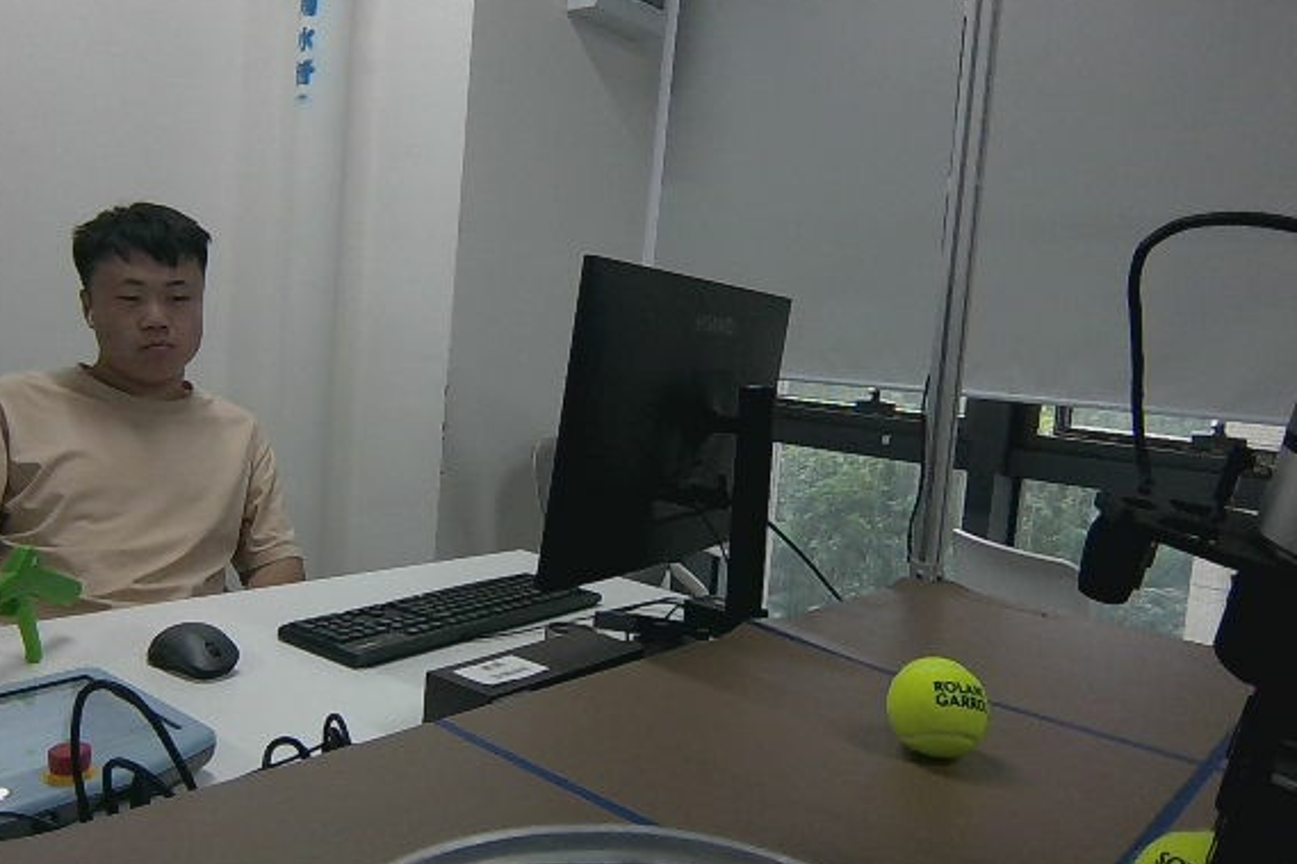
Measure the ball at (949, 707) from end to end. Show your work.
True span ≈ 6.6 cm
Edge pixels: (887, 707), (988, 707)
Span in the image = 988 − 887 = 101 px
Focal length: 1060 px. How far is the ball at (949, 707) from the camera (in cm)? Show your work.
Depth = focal length × true span / span in the image = 1060 × 6.6 / 101 = 69.3 cm
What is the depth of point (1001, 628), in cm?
109.6
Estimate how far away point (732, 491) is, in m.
1.151
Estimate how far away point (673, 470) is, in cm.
113.8
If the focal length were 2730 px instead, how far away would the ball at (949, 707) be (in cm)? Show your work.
Depth = focal length × true span / span in the image = 2730 × 6.6 / 101 = 178.4 cm
